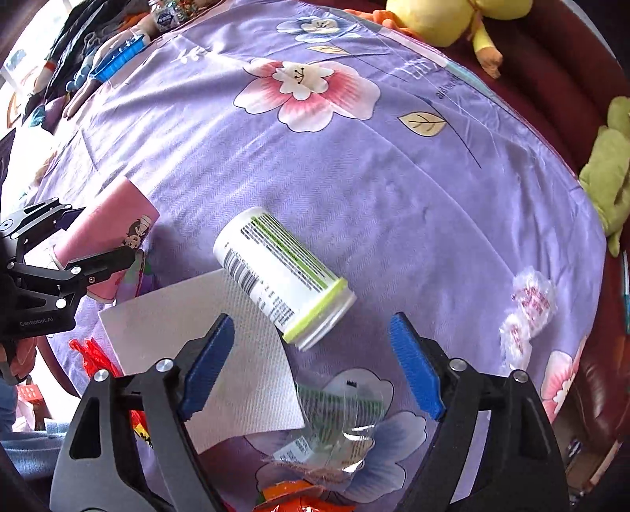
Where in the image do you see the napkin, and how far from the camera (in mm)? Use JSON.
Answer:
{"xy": [252, 374], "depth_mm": 168}

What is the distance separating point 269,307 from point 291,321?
0.016 meters

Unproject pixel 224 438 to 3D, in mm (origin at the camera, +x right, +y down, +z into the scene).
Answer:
(-70, 150, 145)

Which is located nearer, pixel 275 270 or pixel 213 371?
pixel 213 371

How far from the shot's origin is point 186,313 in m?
0.164

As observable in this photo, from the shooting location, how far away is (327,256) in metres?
0.191

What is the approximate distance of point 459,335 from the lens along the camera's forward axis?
179mm

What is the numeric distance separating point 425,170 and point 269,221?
165 millimetres

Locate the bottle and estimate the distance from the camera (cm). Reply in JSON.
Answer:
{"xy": [284, 275], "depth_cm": 13.6}

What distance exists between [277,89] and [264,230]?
195 mm

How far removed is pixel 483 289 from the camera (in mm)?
188

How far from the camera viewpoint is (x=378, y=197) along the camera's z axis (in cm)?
20.3

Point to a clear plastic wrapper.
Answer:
(335,425)

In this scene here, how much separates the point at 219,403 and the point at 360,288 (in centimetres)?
14.6

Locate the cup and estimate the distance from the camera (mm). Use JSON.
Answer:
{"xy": [114, 232], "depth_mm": 129}

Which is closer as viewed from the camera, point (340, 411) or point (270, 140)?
point (340, 411)

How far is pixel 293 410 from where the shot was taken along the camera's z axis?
147 millimetres

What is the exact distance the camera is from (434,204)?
0.669 feet

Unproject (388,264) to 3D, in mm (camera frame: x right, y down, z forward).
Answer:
(63, 8, 191)

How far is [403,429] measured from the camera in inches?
6.27

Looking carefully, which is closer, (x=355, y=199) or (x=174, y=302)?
(x=174, y=302)
